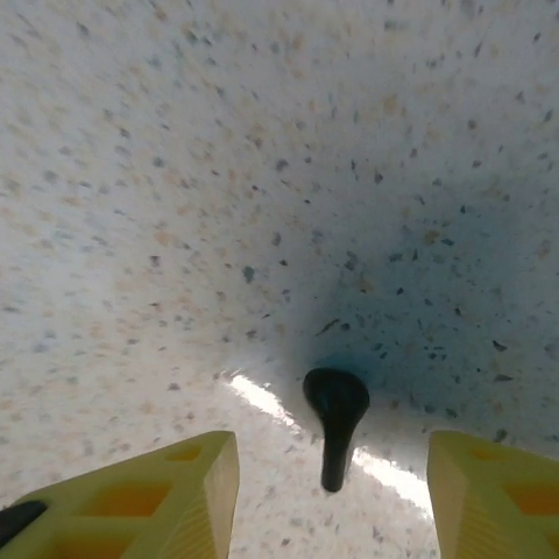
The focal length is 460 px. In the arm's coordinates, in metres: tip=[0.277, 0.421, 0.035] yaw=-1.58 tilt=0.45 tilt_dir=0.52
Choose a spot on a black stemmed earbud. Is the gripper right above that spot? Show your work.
Black stemmed earbud: at (337, 418)
Going straight down, the gripper lands at: (344, 430)
Gap right in the image ~ -0.002 m
Gap up in the image ~ 0.002 m
Image right, in the arm's axes = (cos(yaw), sin(yaw)) = (cos(-1.58), sin(-1.58)) = (-0.009, -1.000)
Image up, in the arm's axes = (-sin(yaw), cos(yaw)) = (1.000, -0.009)
Move = gap right * image right + gap up * image up = -0.002 * (-0.009, -1.000) + 0.002 * (1.000, -0.009) = (0.002, 0.002) m
New position = tip + move = (0.277, 0.421) + (0.002, 0.002) = (0.279, 0.423) m
Length of the move = sqrt(0.002**2 + 0.002**2) = 0.003 m
Lined up (within 0.02 m)? 0.003 < 0.02, so yes
